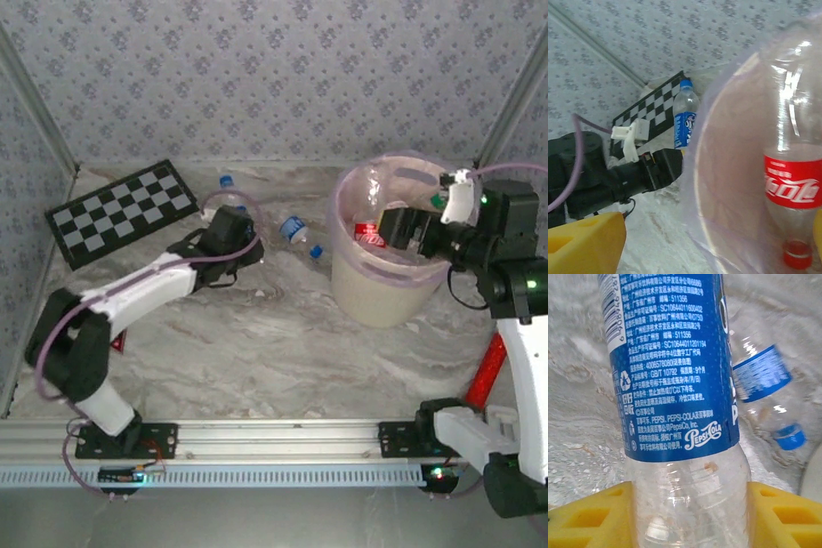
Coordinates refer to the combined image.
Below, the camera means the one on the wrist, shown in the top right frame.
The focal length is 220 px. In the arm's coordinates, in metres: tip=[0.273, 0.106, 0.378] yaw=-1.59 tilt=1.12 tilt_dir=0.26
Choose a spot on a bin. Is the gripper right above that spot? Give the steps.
Bin: pixel (705, 189)
Where the gripper would land: (811, 260)
Gap right in the image ≈ -0.056 m
Gap up in the image ≈ 0.050 m
Image right, in the arm's axes = (cos(yaw), sin(yaw)) = (cos(-1.59), sin(-1.59)) = (-0.019, -1.000)
Image up, in the arm's axes = (-sin(yaw), cos(yaw)) = (1.000, -0.019)
Move = gap right × image right + gap up × image up = -0.056 × (-0.019, -1.000) + 0.050 × (1.000, -0.019) = (0.051, 0.055) m
Target = tip + move = (0.273, 0.106) + (0.051, 0.055) = (0.324, 0.161) m
Distance to move = √(0.051² + 0.055²) = 0.075 m
Lined up (within 0.02 m)? 0.075 ≥ 0.02, so no
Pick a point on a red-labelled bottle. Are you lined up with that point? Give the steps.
Red-labelled bottle: pixel (796, 183)
Where the gripper would land: (811, 260)
Gap right in the image ≈ 0.016 m, after correcting for the viewing angle (in raw pixels, the point is left of the landing spot)
Gap up in the image ≈ 0.052 m
Image right, in the arm's axes = (cos(yaw), sin(yaw)) = (cos(-1.59), sin(-1.59)) = (-0.019, -1.000)
Image up, in the arm's axes = (-sin(yaw), cos(yaw)) = (1.000, -0.019)
Move = gap right × image right + gap up × image up = 0.016 × (-0.019, -1.000) + 0.052 × (1.000, -0.019) = (0.052, -0.017) m
Target = tip + move = (0.273, 0.106) + (0.052, -0.017) = (0.325, 0.089) m
Distance to move = √(0.052² + (-0.017)²) = 0.055 m
Lined up (within 0.02 m)? 0.055 ≥ 0.02, so no
